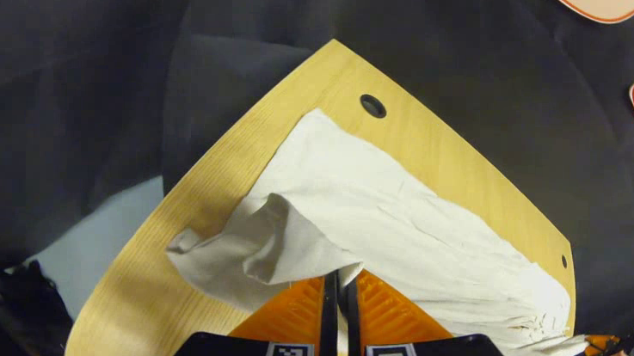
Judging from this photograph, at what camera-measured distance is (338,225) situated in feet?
1.018

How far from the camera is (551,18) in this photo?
11.38 inches

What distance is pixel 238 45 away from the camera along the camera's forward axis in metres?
0.487

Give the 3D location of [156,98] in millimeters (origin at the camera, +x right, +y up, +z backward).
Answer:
(-352, 182, -501)

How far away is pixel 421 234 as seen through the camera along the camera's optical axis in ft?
1.177

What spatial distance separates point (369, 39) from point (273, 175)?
426 millimetres

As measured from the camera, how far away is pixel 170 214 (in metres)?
0.227

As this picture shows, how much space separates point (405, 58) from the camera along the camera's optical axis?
523 mm

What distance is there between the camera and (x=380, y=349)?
6.8 centimetres

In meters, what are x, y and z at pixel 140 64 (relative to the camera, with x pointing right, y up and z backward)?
(-0.329, 0.218, -0.386)

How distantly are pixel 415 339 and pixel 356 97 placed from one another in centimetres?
47.7

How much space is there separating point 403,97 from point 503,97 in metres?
0.244

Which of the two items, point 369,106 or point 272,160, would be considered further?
point 369,106

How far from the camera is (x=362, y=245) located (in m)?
0.311

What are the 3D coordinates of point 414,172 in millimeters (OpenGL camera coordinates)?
(166, 9, -451)

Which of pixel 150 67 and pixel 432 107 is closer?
pixel 150 67

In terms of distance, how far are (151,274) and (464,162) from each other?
2.093ft

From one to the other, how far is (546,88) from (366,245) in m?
0.560

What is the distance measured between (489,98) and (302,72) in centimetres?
43.2

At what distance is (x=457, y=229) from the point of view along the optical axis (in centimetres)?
39.7

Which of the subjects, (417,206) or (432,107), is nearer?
(417,206)
